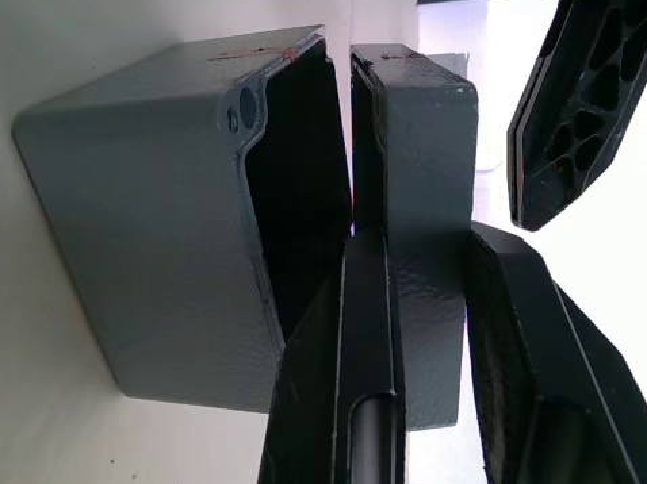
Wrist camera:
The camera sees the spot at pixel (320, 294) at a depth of 8.2 cm.
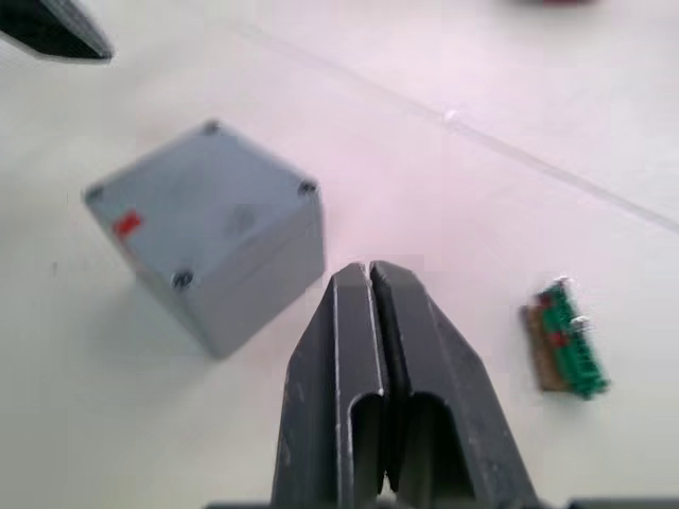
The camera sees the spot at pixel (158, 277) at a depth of 15.3 cm.
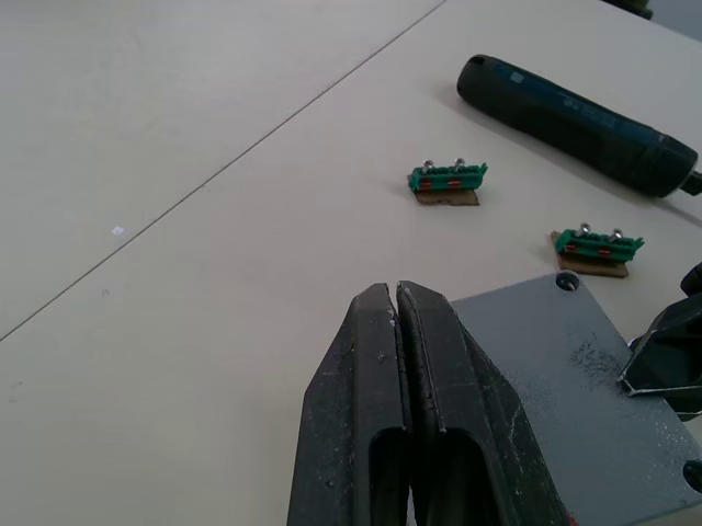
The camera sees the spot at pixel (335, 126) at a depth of 28.7 cm.
